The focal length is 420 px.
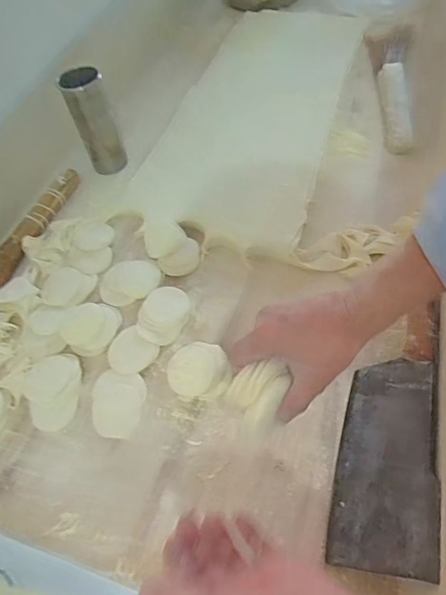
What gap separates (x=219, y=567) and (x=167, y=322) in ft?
0.962

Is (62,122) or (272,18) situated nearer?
(62,122)

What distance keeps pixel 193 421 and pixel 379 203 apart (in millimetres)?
405

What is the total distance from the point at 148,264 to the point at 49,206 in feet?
0.682

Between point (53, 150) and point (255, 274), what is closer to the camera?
point (255, 274)

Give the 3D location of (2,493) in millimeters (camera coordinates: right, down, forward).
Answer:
(-233, 207, 438)

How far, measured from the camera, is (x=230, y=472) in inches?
16.71

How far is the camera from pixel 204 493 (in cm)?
41.6

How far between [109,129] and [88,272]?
0.255 m

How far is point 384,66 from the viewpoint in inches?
30.43

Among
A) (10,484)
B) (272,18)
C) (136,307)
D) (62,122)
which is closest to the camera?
(10,484)

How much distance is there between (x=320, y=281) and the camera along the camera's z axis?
553mm

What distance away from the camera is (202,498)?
413 millimetres

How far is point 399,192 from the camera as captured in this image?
24.17 inches

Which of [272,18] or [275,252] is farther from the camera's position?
[272,18]

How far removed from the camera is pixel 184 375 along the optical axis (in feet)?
1.568

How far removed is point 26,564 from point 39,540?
0.231ft

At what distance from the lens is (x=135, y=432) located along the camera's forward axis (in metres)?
0.461

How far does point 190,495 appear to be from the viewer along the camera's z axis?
417 mm

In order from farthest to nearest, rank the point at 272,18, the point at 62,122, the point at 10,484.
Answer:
the point at 272,18 → the point at 62,122 → the point at 10,484

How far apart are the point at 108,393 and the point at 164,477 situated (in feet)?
0.387

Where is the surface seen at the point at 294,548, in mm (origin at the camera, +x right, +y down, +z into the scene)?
(62, 216, 357)

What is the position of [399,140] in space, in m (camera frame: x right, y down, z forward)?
(0.288, -0.257, 0.680)
